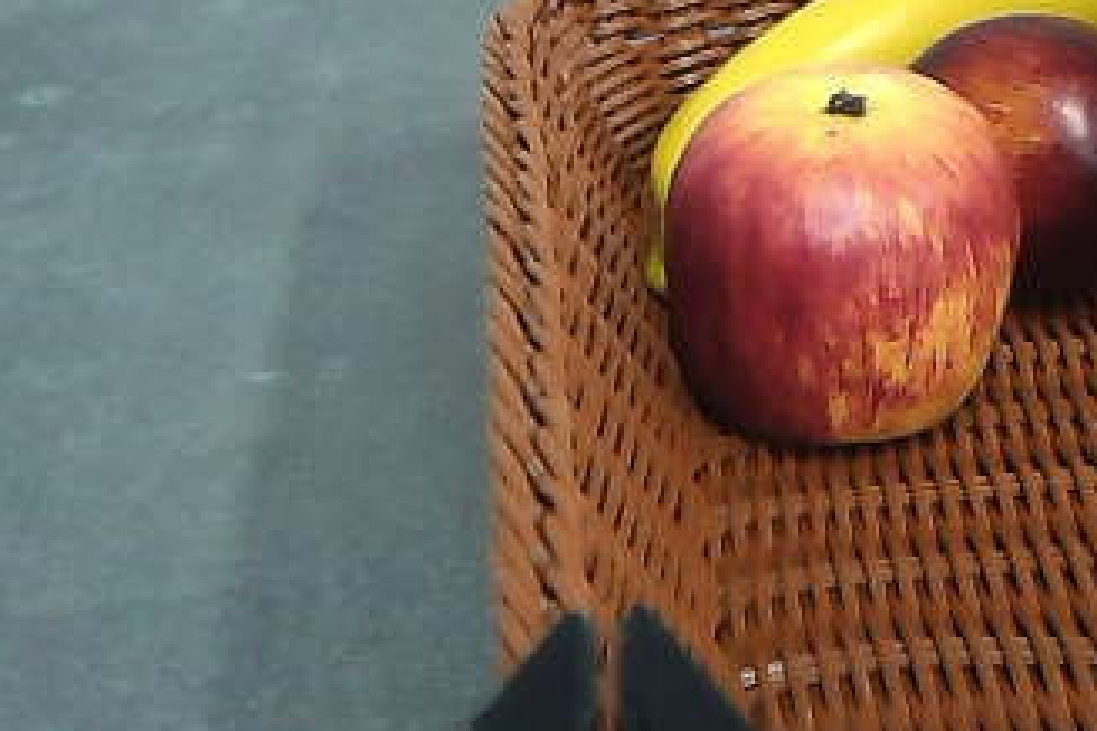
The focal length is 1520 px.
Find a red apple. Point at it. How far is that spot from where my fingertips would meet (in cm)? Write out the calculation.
Where the fingertips would meet: pixel (621, 656), depth ≈ 12.3 cm
Red apple: pixel (840, 206), depth ≈ 27.4 cm
Forward = object depth - fingertip depth = 27.4 - 12.3 = 15.1 cm
Right of the fingertips ≈ 4.1 cm
Down from the fingertips ≈ -4.5 cm
Straight-line distance = √(forward² + right² + down²) = √(15.1² + 4.1² + (-4.5)²) = 16.3 cm
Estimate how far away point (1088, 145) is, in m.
0.318
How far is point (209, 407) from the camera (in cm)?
35.9
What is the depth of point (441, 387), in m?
0.358
